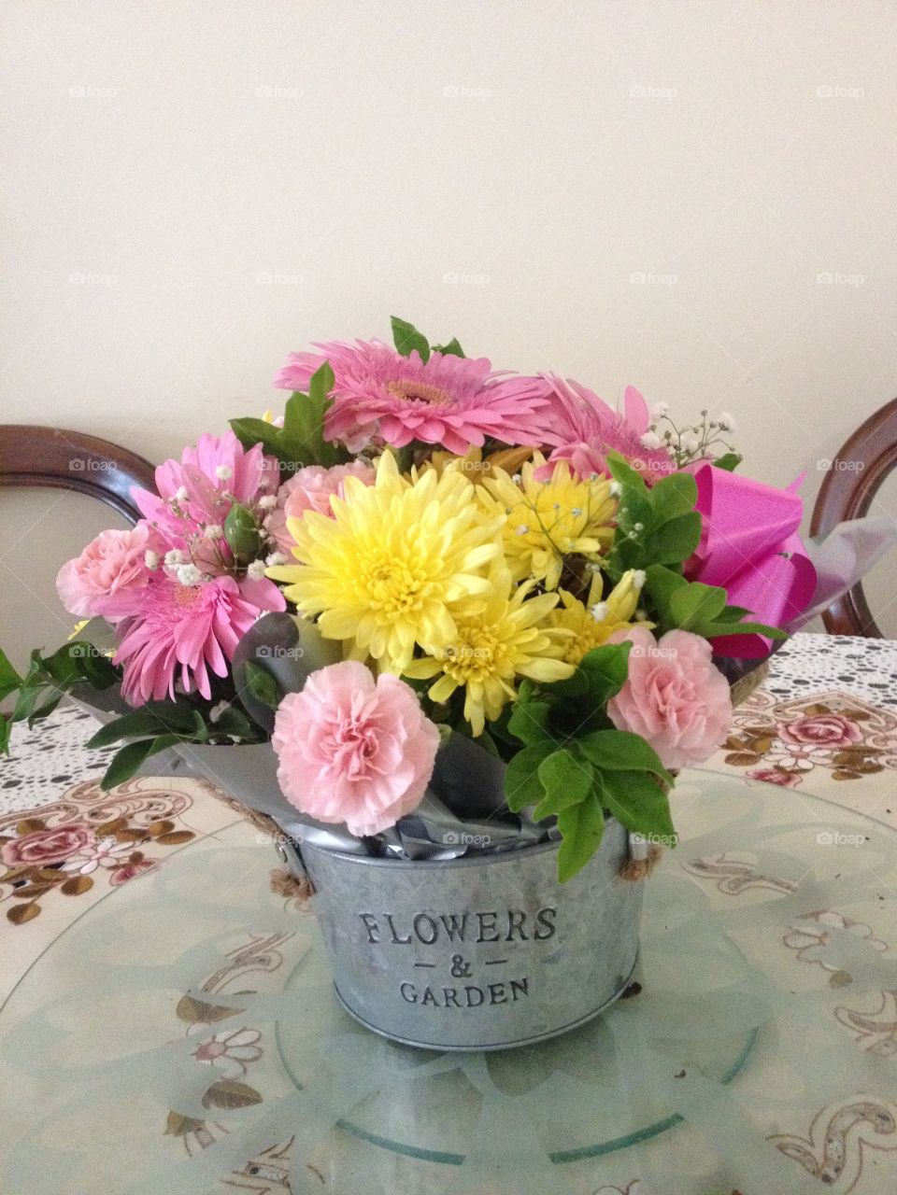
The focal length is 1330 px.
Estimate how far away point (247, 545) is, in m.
0.60
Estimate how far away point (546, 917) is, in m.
0.62
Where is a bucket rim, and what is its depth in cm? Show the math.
Position in the image: (441, 863)
Opposite edges: (303, 856), (626, 832)
Size in the image = sqrt((626 - 303)^2 + (856 - 832)^2) = 324 px
Physical size: about 14.5 cm
Depth = focal length * physical size / size in the image = 1330 * 14.5 / 324 = 59.5 cm
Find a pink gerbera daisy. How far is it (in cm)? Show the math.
Position in the image: (420, 398)
Opposite edges: (277, 376), (539, 414)
Size in the image = sqrt((539 - 277)^2 + (414 - 376)^2) = 265 px
Physical size: about 12.6 cm
Depth = focal length * physical size / size in the image = 1330 * 12.6 / 265 = 63.2 cm
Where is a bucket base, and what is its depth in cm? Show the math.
Position in the image: (491, 1046)
Opposite edges: (360, 1024), (619, 998)
Size in the image = sqrt((619 - 360)^2 + (1024 - 998)^2) = 260 px
Physical size: about 12.6 cm
Depth = focal length * physical size / size in the image = 1330 * 12.6 / 260 = 64.5 cm
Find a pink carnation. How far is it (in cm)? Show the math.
Position in the image: (354, 748)
Opposite edges: (311, 675), (396, 822)
Size in the image = sqrt((396 - 311)^2 + (822 - 675)^2) = 170 px
Physical size: about 6.7 cm
Depth = focal length * physical size / size in the image = 1330 * 6.7 / 170 = 52.4 cm
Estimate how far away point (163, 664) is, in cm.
59.0
